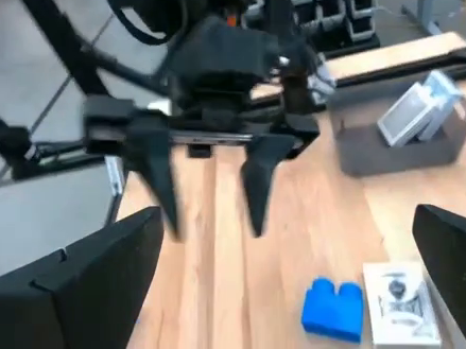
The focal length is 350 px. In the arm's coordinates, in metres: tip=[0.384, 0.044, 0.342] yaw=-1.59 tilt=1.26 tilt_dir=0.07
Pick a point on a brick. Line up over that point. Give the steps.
Brick: at (334, 307)
Going straight down, the gripper lands: below the image
Offset right in the image ≈ 0.002 m
Offset up in the image ≈ 0.120 m
Image right, in the arm's axes = (cos(yaw), sin(yaw)) = (cos(-1.59), sin(-1.59)) = (-0.019, -1.000)
Image up, in the arm's axes = (-sin(yaw), cos(yaw)) = (1.000, -0.019)
Move = offset right · image right + offset up · image up = 0.002 · (-0.019, -1.000) + 0.120 · (1.000, -0.019) = (0.120, -0.004) m
New position = tip + move = (0.384, 0.044) + (0.120, -0.004) = (0.504, 0.040) m
Length of the move = √(0.120² + (-0.004)²) = 0.120 m
Lined up to begin with (within 0.02 m)? 0.120 ≥ 0.02, so no
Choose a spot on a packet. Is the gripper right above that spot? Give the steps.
Packet: at (400, 306)
Going straight down, the gripper lands: below the image
Offset right in the image ≈ 0.072 m
Offset up in the image ≈ 0.118 m
Image right, in the arm's axes = (cos(yaw), sin(yaw)) = (cos(-1.59), sin(-1.59)) = (-0.019, -1.000)
Image up, in the arm's axes = (-sin(yaw), cos(yaw)) = (1.000, -0.019)
Move = offset right · image right + offset up · image up = 0.072 · (-0.019, -1.000) + 0.118 · (1.000, -0.019) = (0.117, -0.074) m
New position = tip + move = (0.384, 0.044) + (0.117, -0.074) = (0.501, -0.030) m
Length of the move = √(0.117² + (-0.074)²) = 0.138 m
Lined up (within 0.02 m)? 0.138 ≥ 0.02, so no
